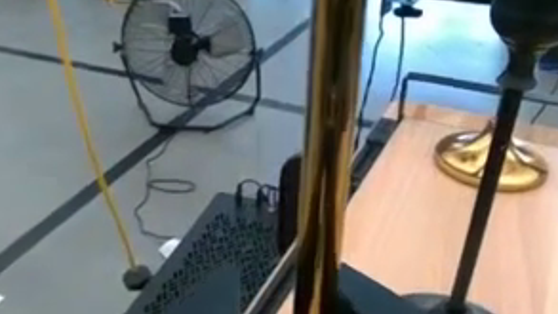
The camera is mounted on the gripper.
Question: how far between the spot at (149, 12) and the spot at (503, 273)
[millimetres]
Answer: 2329

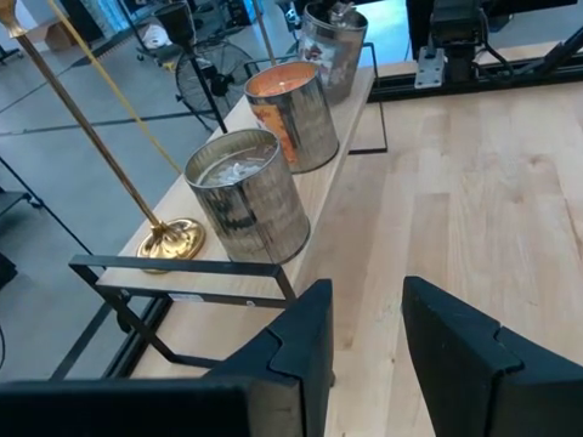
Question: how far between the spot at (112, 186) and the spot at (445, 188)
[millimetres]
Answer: 2603

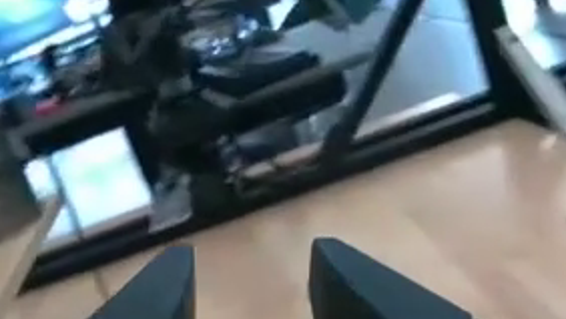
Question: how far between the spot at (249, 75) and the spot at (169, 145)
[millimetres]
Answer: 355

